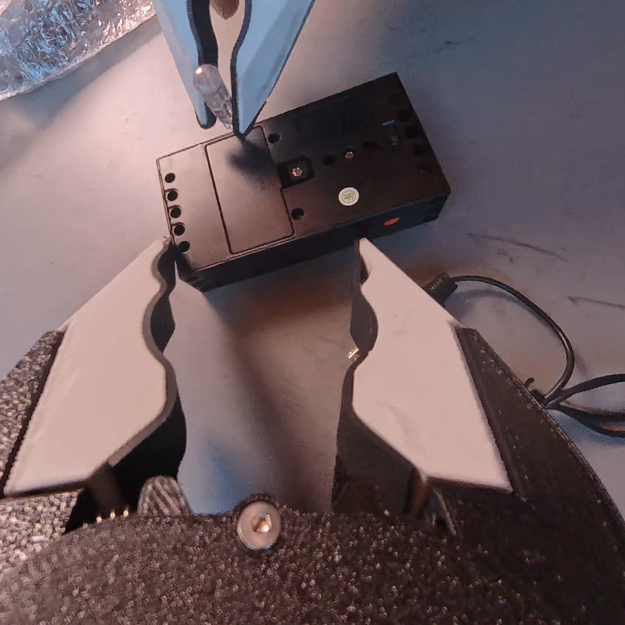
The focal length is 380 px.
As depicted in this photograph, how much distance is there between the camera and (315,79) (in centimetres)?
18.0

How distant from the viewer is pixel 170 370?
80 millimetres

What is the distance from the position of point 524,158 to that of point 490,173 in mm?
14

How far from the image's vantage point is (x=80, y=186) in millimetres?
182

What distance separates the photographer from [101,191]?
180 millimetres

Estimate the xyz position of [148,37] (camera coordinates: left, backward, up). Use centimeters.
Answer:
(9.3, -19.5, 15.5)

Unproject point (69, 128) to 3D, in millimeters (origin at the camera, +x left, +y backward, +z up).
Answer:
(134, -189, 101)

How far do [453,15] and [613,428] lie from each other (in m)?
0.18

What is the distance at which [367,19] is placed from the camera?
183mm

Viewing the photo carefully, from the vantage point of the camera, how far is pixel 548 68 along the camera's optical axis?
0.17 meters

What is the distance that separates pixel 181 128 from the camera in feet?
0.60

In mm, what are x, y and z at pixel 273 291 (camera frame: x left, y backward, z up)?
(18, -163, 10)

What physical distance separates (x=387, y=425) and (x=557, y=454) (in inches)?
1.11

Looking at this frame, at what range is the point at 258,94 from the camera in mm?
127

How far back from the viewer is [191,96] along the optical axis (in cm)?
13.1

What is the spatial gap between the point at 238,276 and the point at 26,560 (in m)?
0.12
